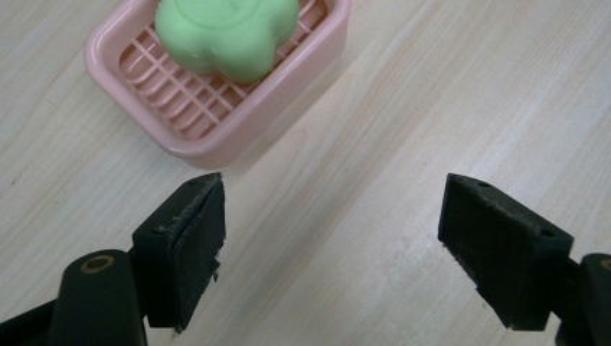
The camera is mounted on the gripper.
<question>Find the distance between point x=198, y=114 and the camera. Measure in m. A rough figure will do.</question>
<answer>It's about 0.16 m away.</answer>
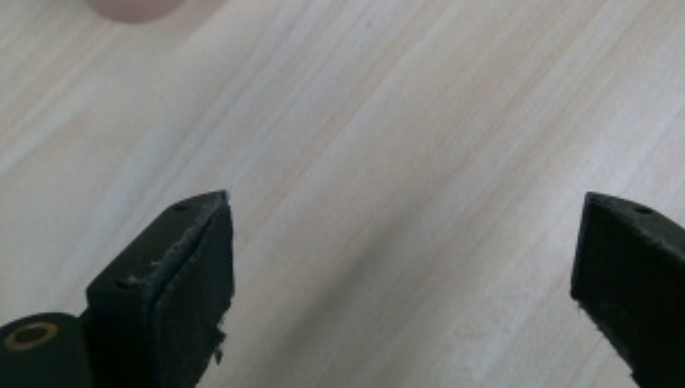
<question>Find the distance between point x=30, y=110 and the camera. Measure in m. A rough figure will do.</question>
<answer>It's about 0.16 m away.</answer>
